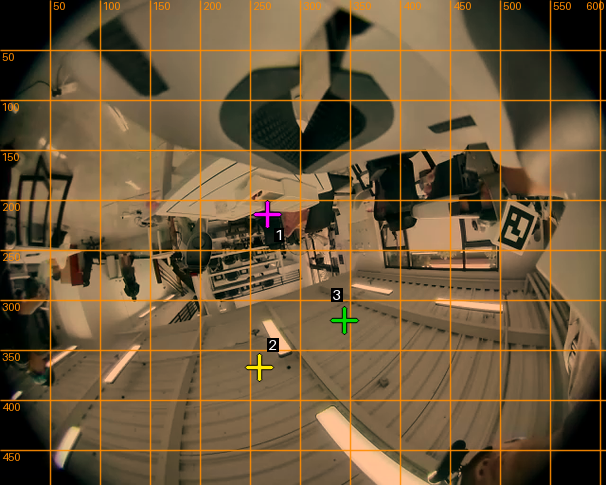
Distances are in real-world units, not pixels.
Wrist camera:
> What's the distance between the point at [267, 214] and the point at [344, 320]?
3.0 metres.
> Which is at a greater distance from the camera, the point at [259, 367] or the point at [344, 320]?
The point at [344, 320].
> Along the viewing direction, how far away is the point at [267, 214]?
3.3 metres.
